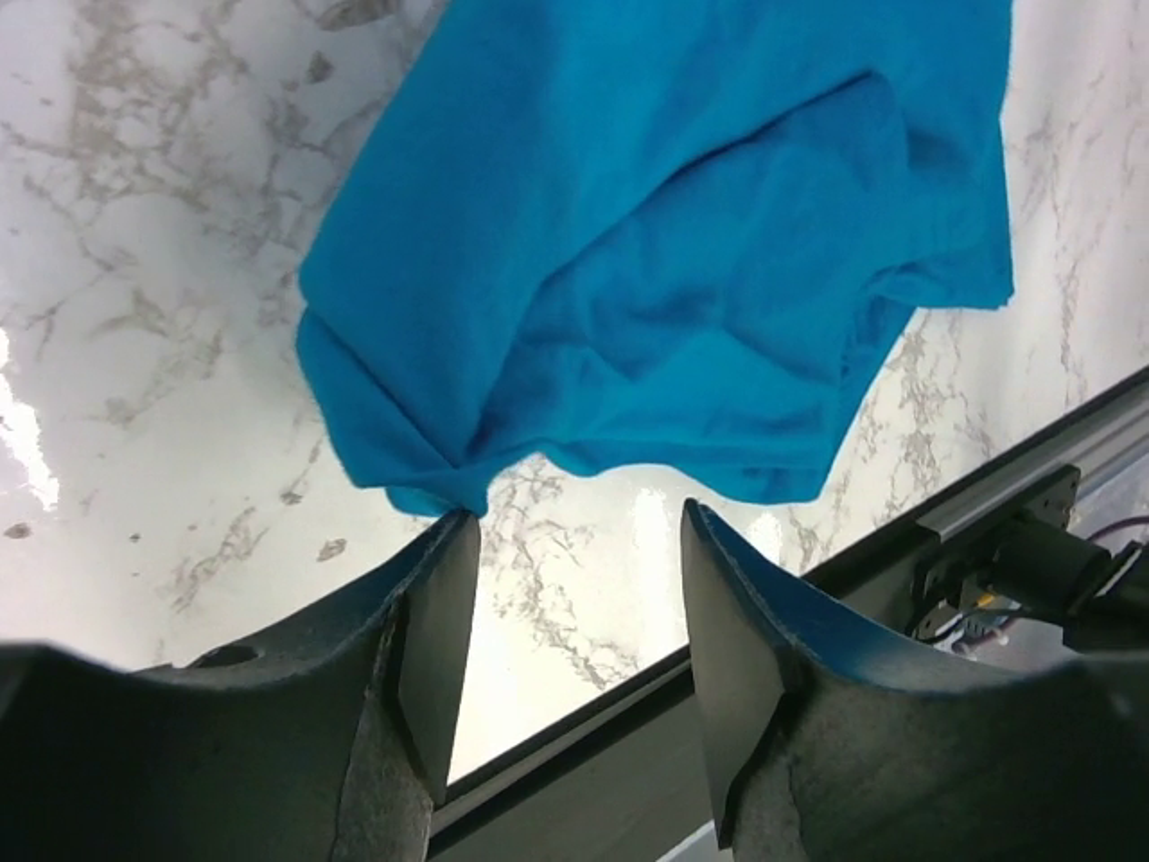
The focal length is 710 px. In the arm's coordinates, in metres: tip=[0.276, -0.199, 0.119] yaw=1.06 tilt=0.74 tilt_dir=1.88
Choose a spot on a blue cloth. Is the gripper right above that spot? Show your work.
Blue cloth: at (632, 232)
Where the gripper would land: (497, 461)
Offset right in the image: about 0.064 m
Offset up in the image: about 0.051 m
Image right, in the arm's axes = (cos(yaw), sin(yaw)) = (cos(1.06), sin(1.06)) = (0.489, 0.872)
Image up, in the arm's axes = (-sin(yaw), cos(yaw)) = (-0.872, 0.489)
Move = offset right * image right + offset up * image up = 0.064 * (0.489, 0.872) + 0.051 * (-0.872, 0.489) = (-0.013, 0.081) m
New position = tip + move = (0.276, -0.199) + (-0.013, 0.081) = (0.263, -0.118) m
Length of the move = sqrt((-0.013)^2 + 0.081^2) = 0.082 m
Lined up (within 0.02 m)? 0.082 >= 0.02, so no
